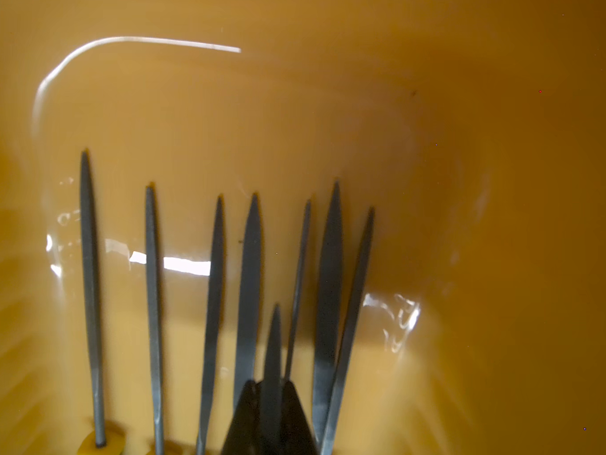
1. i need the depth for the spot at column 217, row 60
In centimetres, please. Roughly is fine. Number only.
8
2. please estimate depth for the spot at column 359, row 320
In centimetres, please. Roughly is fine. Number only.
11
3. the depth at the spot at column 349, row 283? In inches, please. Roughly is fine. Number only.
4
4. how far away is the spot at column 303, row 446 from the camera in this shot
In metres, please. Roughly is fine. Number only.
0.07
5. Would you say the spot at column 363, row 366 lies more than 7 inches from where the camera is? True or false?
False.
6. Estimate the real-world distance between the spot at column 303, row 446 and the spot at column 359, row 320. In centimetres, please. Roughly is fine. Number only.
5
